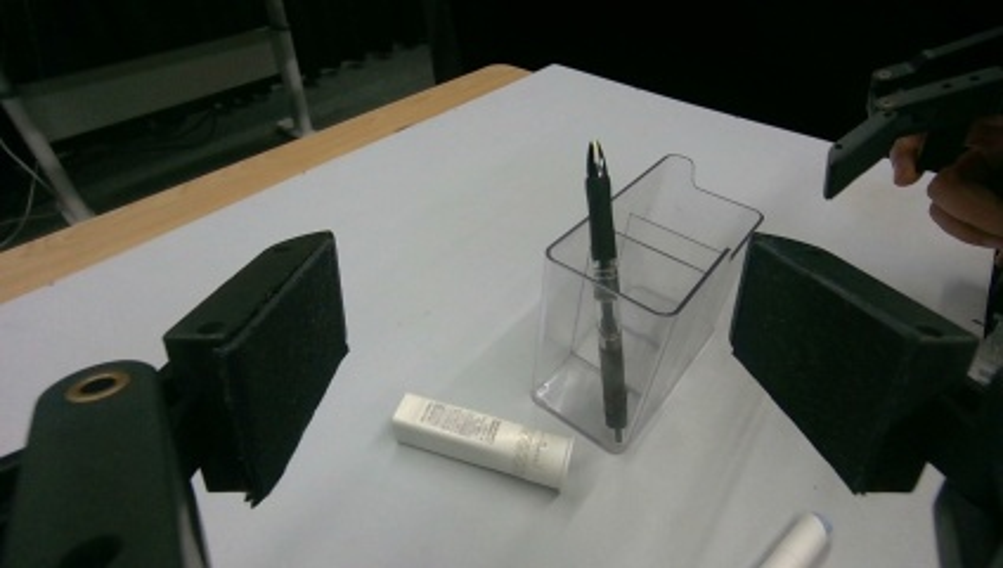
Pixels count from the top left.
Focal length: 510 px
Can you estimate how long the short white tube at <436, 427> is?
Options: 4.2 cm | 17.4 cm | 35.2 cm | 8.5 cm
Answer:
8.5 cm
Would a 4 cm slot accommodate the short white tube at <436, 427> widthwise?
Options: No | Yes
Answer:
Yes
